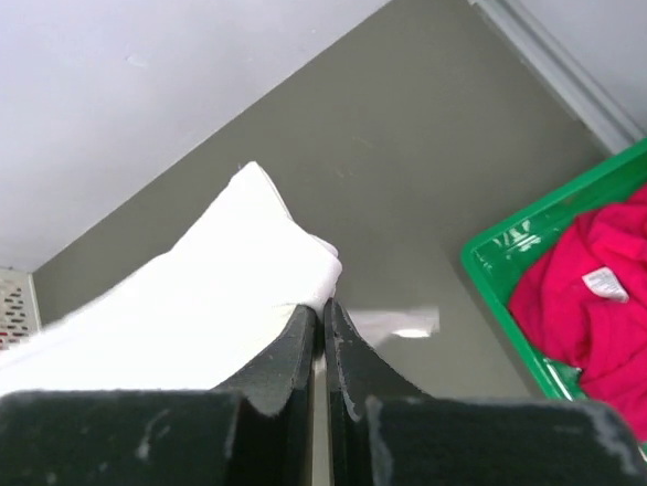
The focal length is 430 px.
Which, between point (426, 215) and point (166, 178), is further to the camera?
point (166, 178)

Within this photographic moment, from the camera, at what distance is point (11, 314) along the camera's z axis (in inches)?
27.44

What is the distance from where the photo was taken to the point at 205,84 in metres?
0.588

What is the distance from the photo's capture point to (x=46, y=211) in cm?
65.7

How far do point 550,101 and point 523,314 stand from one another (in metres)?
0.244

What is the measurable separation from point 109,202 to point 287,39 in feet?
1.238

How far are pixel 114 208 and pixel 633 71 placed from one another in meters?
0.724

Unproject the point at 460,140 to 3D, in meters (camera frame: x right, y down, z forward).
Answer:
(0.163, -0.121, 0.509)

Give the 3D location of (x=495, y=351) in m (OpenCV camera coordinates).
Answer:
(0.177, 0.112, 0.438)

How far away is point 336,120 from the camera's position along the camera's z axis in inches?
23.02

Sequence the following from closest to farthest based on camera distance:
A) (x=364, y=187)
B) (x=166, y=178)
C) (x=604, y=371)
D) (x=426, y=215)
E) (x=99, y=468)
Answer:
(x=99, y=468) → (x=604, y=371) → (x=426, y=215) → (x=364, y=187) → (x=166, y=178)

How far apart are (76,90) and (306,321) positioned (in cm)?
53.3

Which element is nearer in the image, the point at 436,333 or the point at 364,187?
the point at 436,333

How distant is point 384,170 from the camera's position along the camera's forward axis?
1.766ft

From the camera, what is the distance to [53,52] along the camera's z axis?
0.471m

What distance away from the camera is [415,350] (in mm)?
470

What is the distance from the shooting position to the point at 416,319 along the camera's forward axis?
0.477 meters

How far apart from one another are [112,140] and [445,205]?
454mm

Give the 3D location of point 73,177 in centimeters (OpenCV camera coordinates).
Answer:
(-35.8, -9.4, 62.3)

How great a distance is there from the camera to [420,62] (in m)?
0.556

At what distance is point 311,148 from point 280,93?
0.367 feet

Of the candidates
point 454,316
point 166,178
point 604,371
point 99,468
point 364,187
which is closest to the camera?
point 99,468
